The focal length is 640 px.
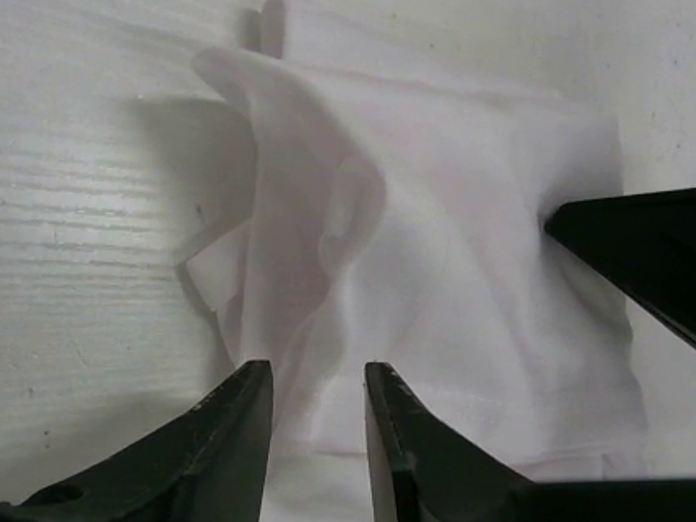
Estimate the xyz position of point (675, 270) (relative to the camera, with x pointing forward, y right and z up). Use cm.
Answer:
(21.5, 10.9, -0.3)

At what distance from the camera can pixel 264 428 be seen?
0.494 feet

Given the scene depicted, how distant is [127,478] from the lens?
3.12 inches

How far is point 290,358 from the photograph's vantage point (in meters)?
0.171

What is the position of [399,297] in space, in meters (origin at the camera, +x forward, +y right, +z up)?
(0.166, 0.013, -0.010)

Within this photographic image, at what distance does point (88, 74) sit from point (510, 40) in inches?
6.95

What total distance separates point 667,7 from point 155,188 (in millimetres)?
314

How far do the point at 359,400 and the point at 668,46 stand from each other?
0.955 ft

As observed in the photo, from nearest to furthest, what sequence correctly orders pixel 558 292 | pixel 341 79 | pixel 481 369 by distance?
pixel 341 79 → pixel 481 369 → pixel 558 292

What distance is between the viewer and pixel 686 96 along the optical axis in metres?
0.362

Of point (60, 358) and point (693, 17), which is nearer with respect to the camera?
point (60, 358)

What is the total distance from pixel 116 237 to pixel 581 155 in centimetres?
16.9

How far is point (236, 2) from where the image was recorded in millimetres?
194

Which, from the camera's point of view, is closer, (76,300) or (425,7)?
(76,300)

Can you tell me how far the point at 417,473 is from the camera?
0.081 meters

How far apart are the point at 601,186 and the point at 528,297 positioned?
0.059 metres

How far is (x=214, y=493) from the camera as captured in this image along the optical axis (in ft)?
0.302

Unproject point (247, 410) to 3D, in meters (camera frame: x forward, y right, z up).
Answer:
(0.122, -0.019, -0.029)

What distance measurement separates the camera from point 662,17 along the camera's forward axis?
0.354 m

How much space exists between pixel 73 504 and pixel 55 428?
0.093 metres

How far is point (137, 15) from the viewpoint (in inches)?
6.89

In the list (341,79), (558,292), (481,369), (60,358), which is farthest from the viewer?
(558,292)

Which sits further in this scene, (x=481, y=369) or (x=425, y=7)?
(x=425, y=7)
